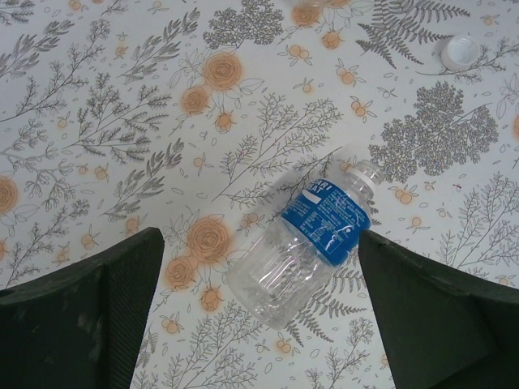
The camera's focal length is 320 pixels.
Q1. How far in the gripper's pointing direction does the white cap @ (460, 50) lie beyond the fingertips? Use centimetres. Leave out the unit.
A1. 23.6

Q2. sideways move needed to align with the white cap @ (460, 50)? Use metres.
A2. right by 0.201

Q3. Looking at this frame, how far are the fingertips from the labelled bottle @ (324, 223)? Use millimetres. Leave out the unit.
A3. 110

